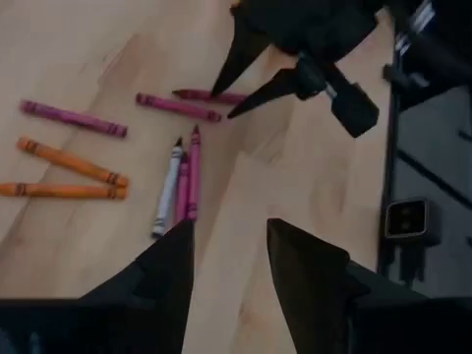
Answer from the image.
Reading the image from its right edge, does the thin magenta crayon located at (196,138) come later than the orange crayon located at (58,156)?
no
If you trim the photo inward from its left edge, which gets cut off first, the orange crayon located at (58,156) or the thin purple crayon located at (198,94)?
the orange crayon
